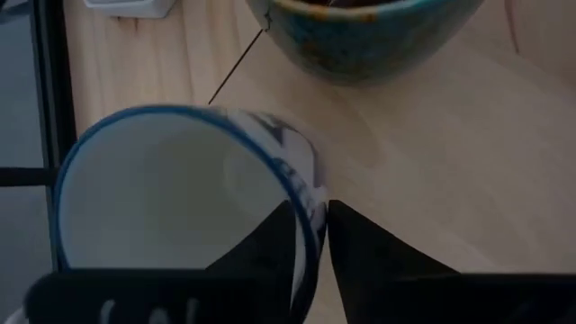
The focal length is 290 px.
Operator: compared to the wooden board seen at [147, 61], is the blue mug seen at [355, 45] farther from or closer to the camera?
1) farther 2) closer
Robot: 2)
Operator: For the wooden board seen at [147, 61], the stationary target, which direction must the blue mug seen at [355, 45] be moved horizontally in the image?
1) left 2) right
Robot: 1)
